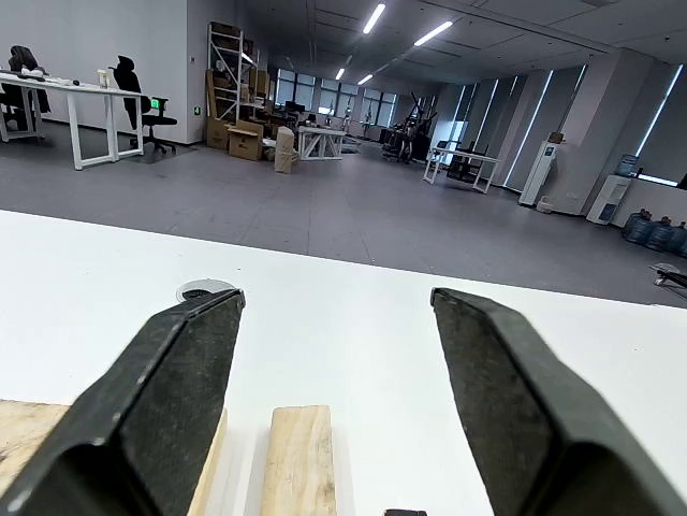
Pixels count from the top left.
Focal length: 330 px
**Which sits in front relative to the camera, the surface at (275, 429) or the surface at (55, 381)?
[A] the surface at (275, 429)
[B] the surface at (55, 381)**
A

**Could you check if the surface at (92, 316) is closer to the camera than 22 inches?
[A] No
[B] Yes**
B

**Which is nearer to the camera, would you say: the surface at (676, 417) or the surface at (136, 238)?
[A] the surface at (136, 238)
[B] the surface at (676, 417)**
B

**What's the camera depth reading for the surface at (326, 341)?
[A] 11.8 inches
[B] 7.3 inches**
A

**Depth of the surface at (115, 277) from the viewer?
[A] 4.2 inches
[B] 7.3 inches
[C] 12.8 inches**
C

